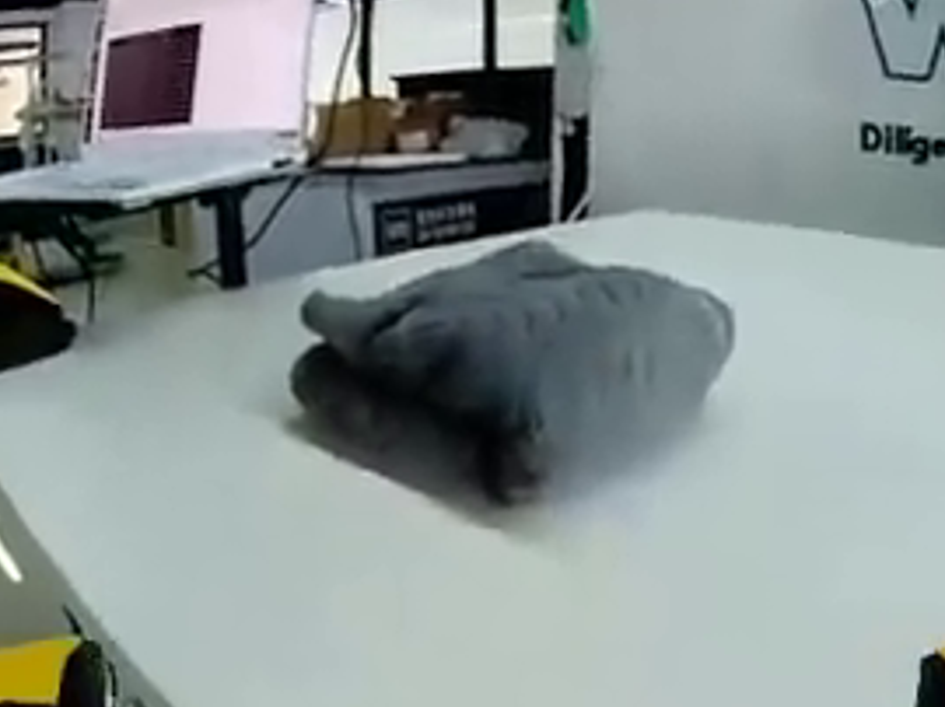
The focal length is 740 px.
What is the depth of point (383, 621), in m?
0.24
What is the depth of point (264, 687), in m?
0.20
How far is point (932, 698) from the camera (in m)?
0.09
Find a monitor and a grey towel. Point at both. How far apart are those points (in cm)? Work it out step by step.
Monitor: pixel (201, 36), depth ≈ 74.6 cm
Grey towel: pixel (526, 369), depth ≈ 32.1 cm
Difference across the image ≈ 49.5 cm
Depth difference = 74.6 - 32.1 = 42.5 cm
Straight-line distance = sqrt(difference across the image^2 + depth difference^2) = sqrt(49.5^2 + 42.5^2) = 65.2 cm
